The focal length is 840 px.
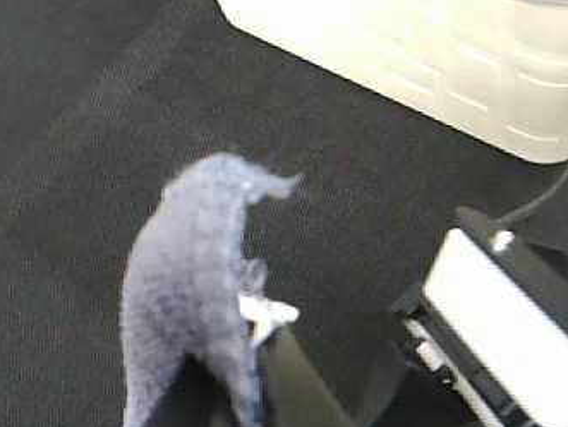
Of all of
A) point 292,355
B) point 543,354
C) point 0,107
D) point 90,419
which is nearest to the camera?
point 292,355

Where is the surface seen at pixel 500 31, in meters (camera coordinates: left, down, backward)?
(-0.120, -0.102, -0.477)

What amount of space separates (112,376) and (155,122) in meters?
0.202

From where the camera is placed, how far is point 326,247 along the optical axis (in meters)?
0.594

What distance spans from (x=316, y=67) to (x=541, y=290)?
0.380 m

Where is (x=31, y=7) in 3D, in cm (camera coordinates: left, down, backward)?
(22.7, -18.5, -74.4)

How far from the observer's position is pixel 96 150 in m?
0.664

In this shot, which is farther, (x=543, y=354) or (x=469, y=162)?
(x=469, y=162)

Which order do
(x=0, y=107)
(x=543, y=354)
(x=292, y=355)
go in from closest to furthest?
(x=292, y=355), (x=543, y=354), (x=0, y=107)

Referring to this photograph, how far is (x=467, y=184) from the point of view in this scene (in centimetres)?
59.5

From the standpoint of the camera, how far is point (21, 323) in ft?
2.004

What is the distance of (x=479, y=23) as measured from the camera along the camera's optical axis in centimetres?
48.2

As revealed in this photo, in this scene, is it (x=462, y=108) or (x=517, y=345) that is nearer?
(x=517, y=345)

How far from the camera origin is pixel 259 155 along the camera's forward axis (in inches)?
24.98

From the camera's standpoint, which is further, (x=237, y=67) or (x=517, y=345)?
(x=237, y=67)

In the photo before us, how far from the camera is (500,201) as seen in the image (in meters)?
0.586

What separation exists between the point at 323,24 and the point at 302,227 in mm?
144

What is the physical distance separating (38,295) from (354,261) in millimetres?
232

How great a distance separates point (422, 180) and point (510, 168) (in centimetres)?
5.9

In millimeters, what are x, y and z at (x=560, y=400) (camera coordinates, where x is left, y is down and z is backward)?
(-97, 65, -311)

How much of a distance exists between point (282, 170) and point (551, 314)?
0.338 m

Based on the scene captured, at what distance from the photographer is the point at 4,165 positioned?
0.674 metres

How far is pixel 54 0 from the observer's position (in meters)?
0.741
